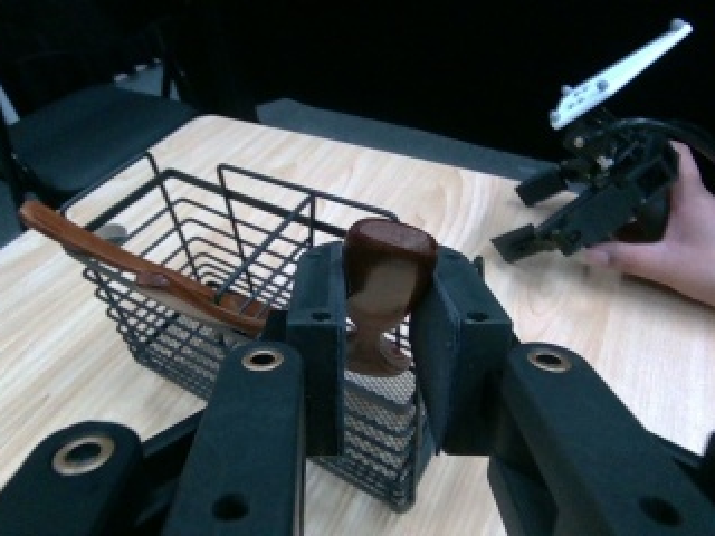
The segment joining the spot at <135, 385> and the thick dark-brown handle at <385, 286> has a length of thirty centimetres.
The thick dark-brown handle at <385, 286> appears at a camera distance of ten centimetres.
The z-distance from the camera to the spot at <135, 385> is thirty-four centimetres.
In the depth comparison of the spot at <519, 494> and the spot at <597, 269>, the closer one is the spot at <519, 494>.
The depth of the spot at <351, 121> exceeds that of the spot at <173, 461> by one hundred sixty-seven centimetres.
